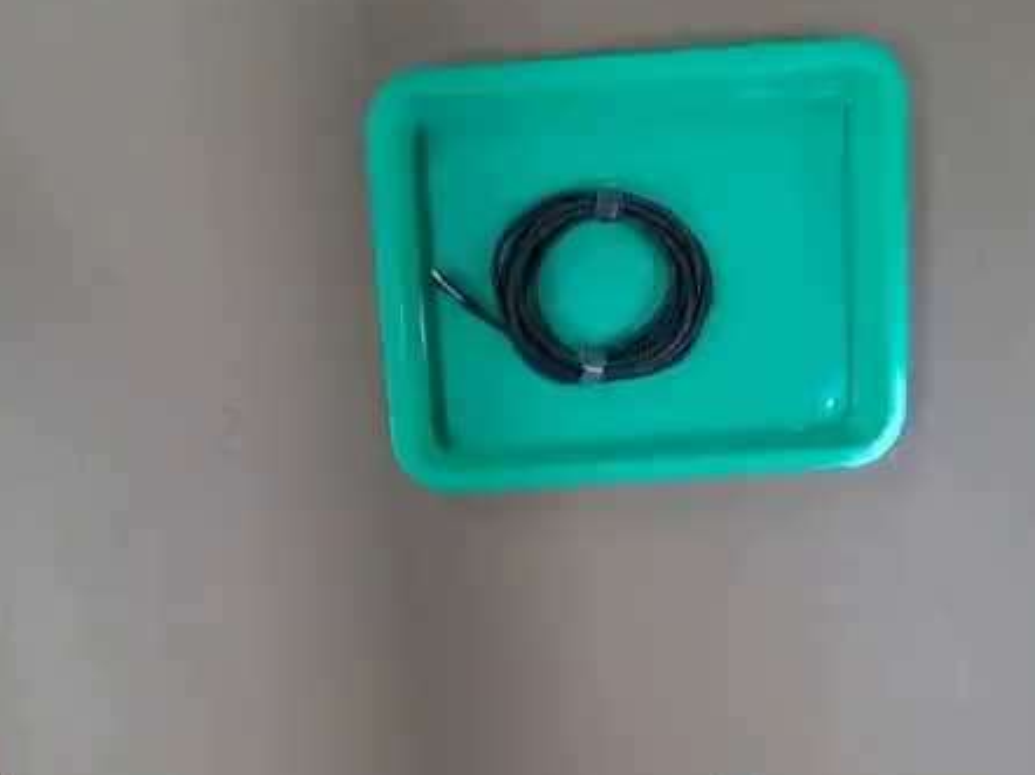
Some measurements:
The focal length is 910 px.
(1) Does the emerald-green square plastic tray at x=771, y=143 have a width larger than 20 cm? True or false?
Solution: True
